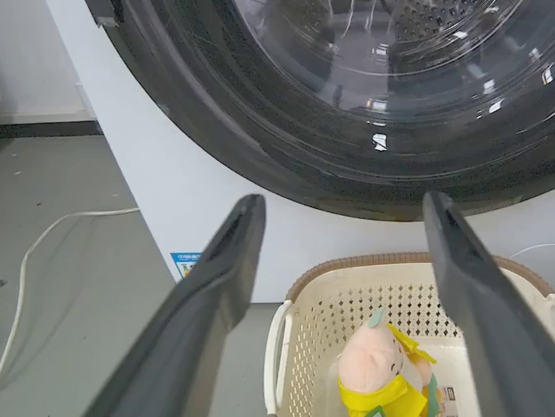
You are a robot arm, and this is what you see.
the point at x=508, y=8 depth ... 32 cm
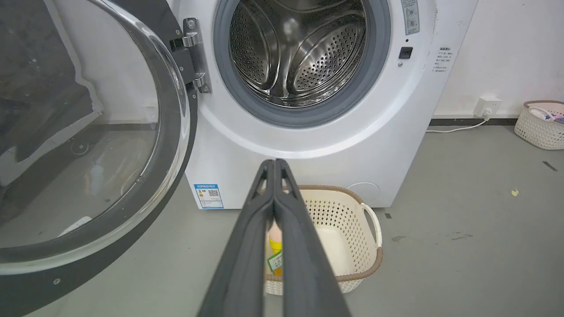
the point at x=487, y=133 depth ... 103 cm
